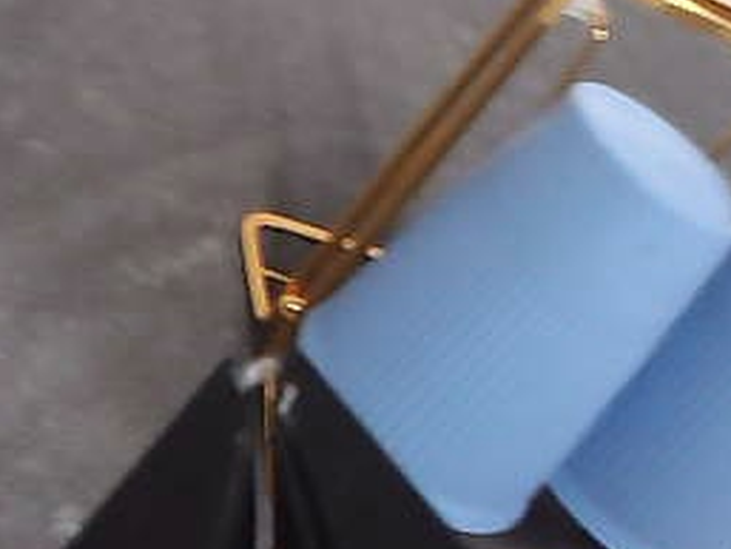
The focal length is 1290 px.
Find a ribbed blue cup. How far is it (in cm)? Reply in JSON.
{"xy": [479, 342], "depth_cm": 33.8}
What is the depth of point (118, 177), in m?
0.461
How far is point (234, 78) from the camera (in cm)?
54.2
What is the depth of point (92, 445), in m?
0.372
